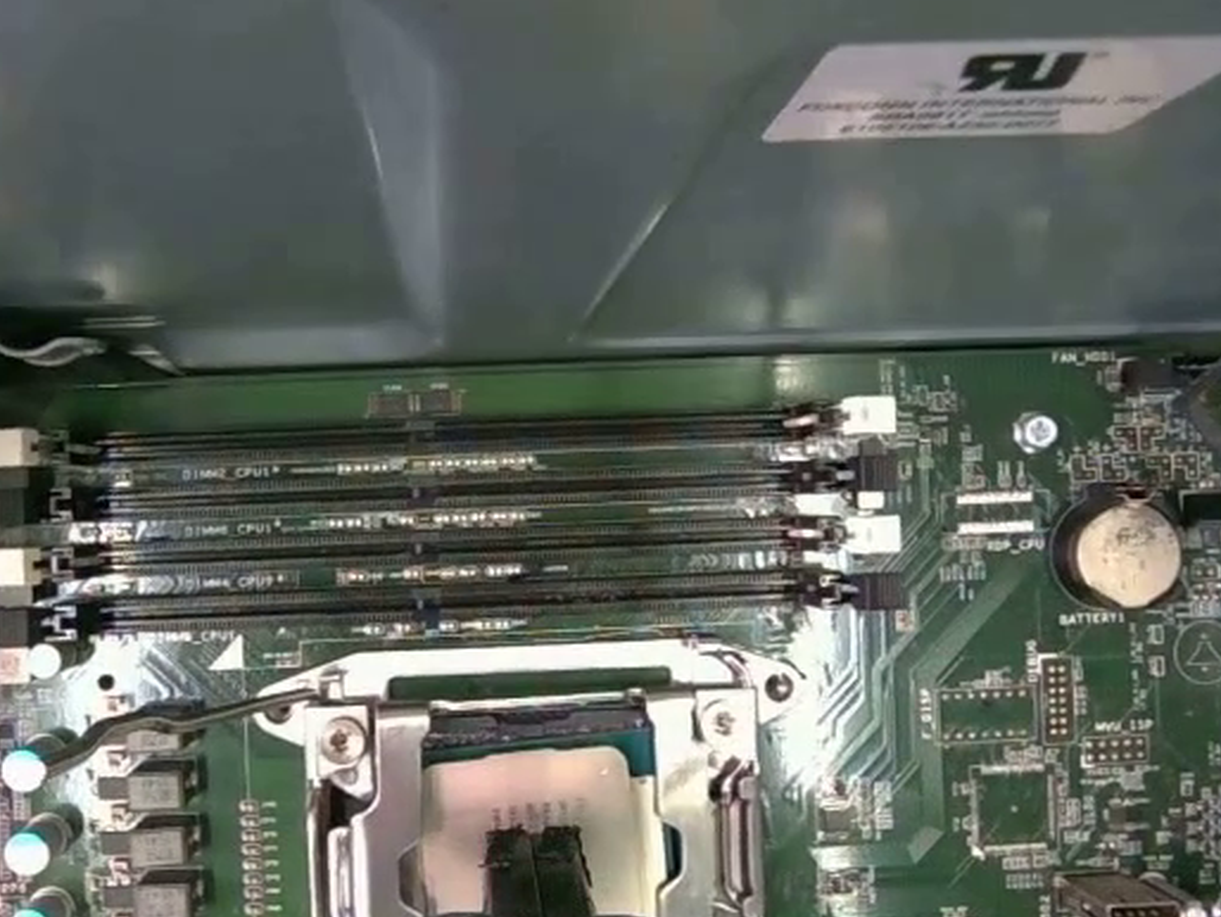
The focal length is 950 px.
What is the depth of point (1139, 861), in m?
0.18
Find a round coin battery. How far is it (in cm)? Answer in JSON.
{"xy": [1122, 547], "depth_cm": 17.4}
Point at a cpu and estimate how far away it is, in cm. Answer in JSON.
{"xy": [602, 780], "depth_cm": 16.9}
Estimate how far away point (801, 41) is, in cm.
6.1
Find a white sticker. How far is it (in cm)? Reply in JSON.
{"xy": [1003, 84], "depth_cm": 6.8}
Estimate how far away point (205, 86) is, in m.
0.07
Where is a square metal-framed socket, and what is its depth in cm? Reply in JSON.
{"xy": [345, 835], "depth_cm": 16.5}
